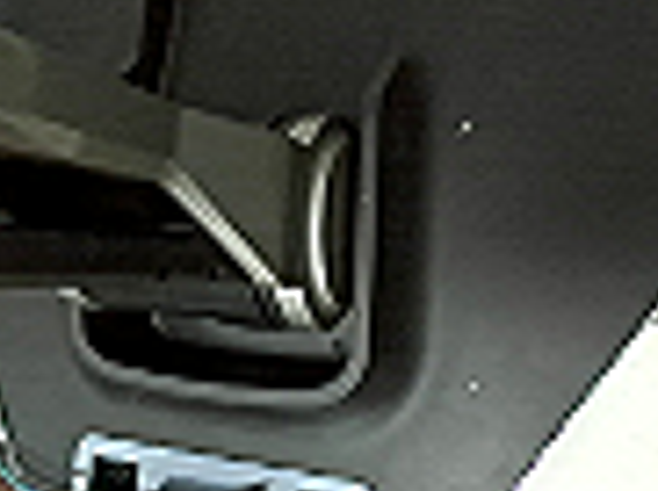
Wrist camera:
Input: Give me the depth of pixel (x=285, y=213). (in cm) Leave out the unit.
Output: 32.9
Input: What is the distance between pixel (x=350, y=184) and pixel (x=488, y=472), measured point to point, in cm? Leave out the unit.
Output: 17.8
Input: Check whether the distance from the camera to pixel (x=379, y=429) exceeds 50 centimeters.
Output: no
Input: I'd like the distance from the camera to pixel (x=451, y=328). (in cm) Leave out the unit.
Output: 37.1
